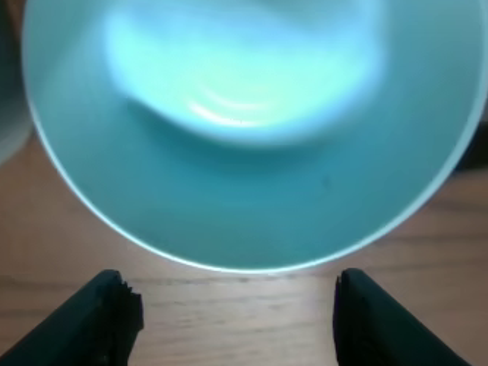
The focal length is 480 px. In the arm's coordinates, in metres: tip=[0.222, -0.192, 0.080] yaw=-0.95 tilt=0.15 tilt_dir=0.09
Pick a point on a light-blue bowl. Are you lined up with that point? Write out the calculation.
Light-blue bowl: pixel (261, 201)
Spot straight below the gripper: (205, 148)
Offset right in the picture ≈ 0.019 m
Offset up in the picture ≈ -0.016 m
Picture right, in the arm's axes = (cos(yaw), sin(yaw)) = (cos(-0.95), sin(-0.95)) = (0.582, -0.813)
Picture up, in the arm's axes = (-sin(yaw), cos(yaw)) = (0.813, 0.582)
Move = offset right × picture right + offset up × picture up = 0.019 × (0.582, -0.813) + (-0.016) × (0.813, 0.582) = (-0.002, -0.025) m
Target = tip + move = (0.222, -0.192) + (-0.002, -0.025) = (0.220, -0.217) m
Length of the move = √((-0.002)² + (-0.025)²) = 0.025 m
Lined up (within 0.02 m)? 0.025 ≥ 0.02, so no
